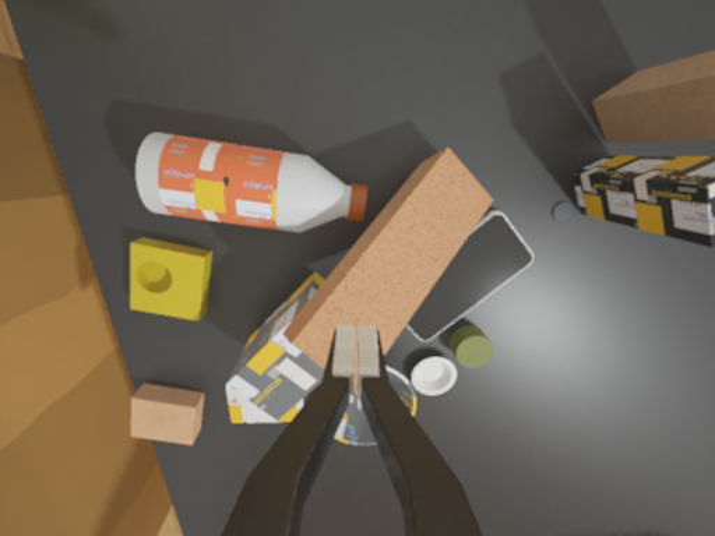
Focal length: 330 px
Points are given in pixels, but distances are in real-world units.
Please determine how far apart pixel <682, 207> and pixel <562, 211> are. 10.6 cm.
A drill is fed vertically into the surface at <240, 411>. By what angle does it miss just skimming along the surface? 90 deg.
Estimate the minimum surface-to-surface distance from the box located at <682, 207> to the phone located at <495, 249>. 5.8 cm.
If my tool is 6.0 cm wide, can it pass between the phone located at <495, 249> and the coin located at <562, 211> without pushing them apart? No.
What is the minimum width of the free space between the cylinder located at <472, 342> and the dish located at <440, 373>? 0.8 cm.
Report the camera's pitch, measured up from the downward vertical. 19 deg.
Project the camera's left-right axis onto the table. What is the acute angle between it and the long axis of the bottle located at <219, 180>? 9 deg.
